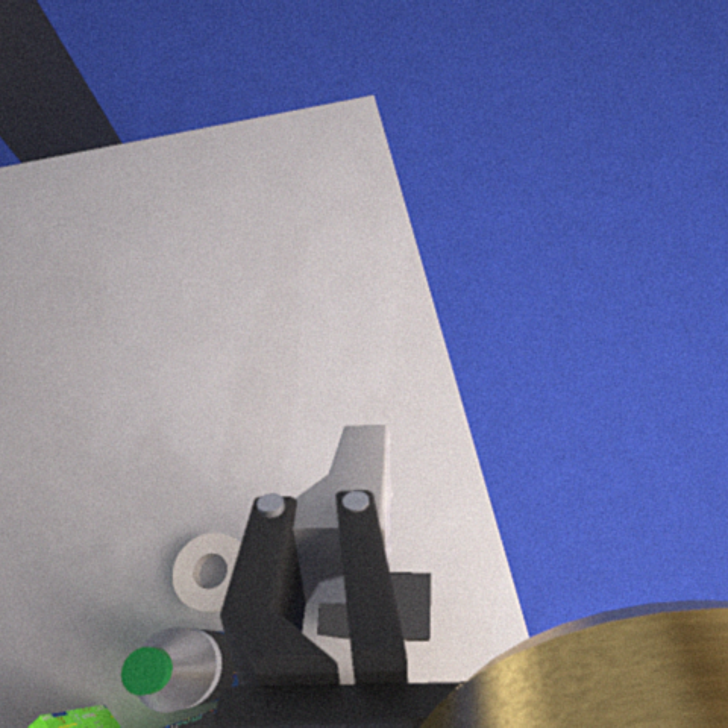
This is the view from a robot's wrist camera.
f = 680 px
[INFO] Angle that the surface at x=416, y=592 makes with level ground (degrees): 0
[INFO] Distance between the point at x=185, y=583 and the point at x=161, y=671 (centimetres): 17.6
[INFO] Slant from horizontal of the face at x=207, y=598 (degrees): 0
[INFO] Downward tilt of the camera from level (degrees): 67
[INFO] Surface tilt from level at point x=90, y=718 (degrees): 90
